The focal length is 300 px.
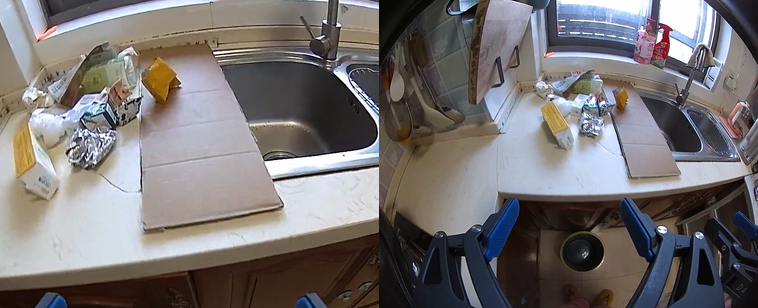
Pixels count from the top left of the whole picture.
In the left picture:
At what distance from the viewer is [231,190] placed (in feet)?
1.185

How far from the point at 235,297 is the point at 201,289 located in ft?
0.315

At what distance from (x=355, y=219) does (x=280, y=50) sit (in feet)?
1.656

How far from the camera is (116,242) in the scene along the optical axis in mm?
332

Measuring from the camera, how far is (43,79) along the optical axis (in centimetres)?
67.5

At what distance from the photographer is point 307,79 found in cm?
67.8

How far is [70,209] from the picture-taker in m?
0.379

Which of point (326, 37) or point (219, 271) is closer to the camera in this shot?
point (219, 271)

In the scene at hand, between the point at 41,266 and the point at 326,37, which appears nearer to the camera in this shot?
the point at 41,266

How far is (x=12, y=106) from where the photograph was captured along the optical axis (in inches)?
24.80

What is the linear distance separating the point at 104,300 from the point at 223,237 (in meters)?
0.222

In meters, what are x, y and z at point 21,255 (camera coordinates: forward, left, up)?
(0.332, 0.222, -0.124)

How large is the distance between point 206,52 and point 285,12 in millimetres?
251

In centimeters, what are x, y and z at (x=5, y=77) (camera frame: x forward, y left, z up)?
(59.1, 42.2, 20.1)

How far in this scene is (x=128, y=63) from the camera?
22.37 inches

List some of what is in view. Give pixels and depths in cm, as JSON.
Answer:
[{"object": "counter", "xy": [64, 233], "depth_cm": 35.0}]

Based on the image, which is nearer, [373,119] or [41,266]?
[41,266]

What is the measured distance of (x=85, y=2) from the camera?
743mm
